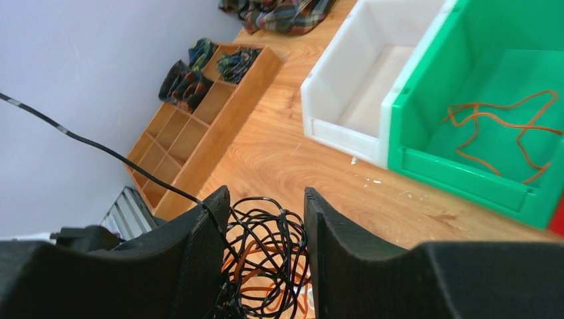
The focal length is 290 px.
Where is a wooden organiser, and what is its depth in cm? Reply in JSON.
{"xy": [185, 139], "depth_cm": 54.8}
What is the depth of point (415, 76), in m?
0.25
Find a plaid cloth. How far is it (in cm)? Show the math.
Position in the image: (233, 64)
Edge pixels: (223, 79), (243, 48)
Span in pixels = √((243 − 223)² + (79 − 48)²) = 37 px
Real span ≈ 6.5 cm
Depth = focal length × real span ÷ span in pixels = 290 × 6.5 ÷ 37 = 50.9 cm
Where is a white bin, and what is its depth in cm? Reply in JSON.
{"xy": [353, 84], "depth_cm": 37.6}
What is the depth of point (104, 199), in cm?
67.5
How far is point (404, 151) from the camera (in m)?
0.26
